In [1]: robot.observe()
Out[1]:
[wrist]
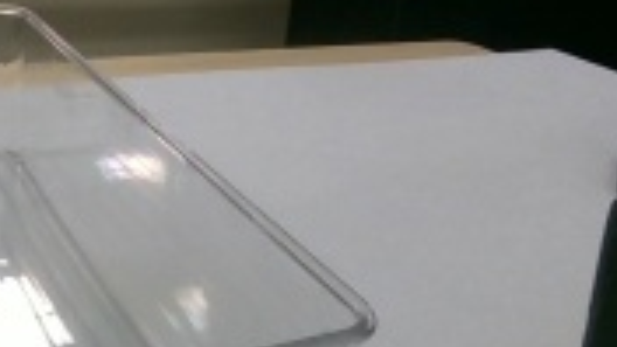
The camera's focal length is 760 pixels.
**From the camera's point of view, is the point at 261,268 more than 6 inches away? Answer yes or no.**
Yes

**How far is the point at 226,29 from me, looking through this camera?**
Its depth is about 79.5 inches.

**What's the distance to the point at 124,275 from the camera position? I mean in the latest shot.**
Roughly 10.4 inches from the viewpoint.

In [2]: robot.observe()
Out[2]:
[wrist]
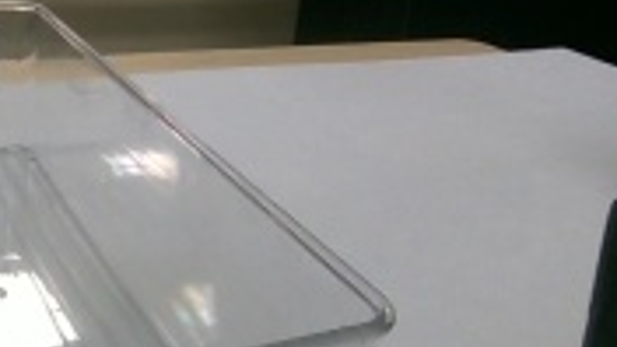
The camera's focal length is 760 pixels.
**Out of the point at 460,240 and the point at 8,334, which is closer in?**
The closer one is the point at 8,334.

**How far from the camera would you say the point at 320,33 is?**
Around 65.9 inches.

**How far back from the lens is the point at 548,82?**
I'd estimate 25.8 inches.

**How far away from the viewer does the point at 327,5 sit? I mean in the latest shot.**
Looks like 64.7 inches.

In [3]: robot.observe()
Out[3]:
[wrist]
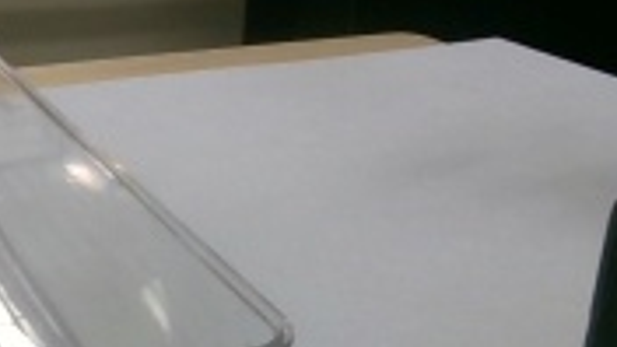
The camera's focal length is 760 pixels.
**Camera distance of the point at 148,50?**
76.5 inches or so.

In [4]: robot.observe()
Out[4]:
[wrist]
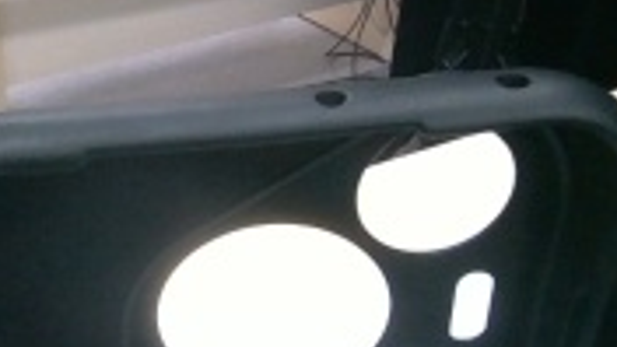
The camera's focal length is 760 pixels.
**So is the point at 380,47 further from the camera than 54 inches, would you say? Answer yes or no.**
Yes

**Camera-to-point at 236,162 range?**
That's 3.0 inches.

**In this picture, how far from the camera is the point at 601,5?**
I'd say 60.9 inches.

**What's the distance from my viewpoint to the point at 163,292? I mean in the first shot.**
Looks like 9.5 inches.

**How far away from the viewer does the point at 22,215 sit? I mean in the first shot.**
Looks like 12.2 inches.

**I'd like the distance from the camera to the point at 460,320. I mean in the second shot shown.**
12.1 inches.

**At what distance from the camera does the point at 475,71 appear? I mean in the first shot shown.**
Roughly 25.6 inches from the viewpoint.

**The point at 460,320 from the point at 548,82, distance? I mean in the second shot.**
approx 15.4 inches

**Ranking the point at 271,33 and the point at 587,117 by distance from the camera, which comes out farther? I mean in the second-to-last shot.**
Looks like the point at 271,33.

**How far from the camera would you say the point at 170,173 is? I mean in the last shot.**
2.9 inches, roughly.

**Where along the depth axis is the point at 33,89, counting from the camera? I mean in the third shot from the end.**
Its depth is about 13.3 inches.

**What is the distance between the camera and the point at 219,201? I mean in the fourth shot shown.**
About 3.0 inches from the camera.

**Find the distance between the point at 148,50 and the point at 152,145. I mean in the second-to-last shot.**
About 62.5 inches.

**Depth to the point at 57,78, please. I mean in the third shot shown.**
Its depth is about 21.7 inches.

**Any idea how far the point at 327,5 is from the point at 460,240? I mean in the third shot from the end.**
Around 52.3 inches.

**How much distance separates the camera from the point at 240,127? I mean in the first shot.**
It's roughly 17.7 inches from the lens.

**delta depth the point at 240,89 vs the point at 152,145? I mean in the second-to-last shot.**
Roughly 4.2 inches farther from the camera.

